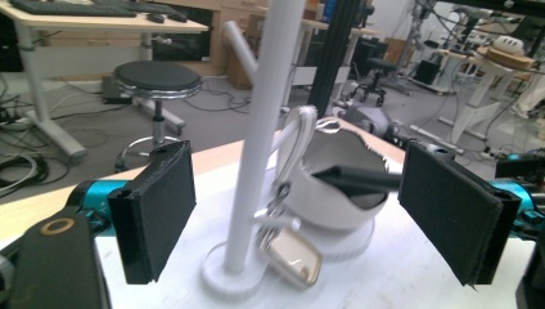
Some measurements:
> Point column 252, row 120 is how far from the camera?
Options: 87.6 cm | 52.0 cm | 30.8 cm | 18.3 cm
18.3 cm
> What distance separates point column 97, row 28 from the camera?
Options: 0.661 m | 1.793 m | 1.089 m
1.089 m
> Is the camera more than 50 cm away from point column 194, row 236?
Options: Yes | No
No
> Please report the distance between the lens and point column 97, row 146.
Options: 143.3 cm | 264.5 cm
143.3 cm
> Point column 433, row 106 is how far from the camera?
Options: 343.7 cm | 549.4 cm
343.7 cm
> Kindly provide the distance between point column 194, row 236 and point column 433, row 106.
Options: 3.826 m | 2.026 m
3.826 m
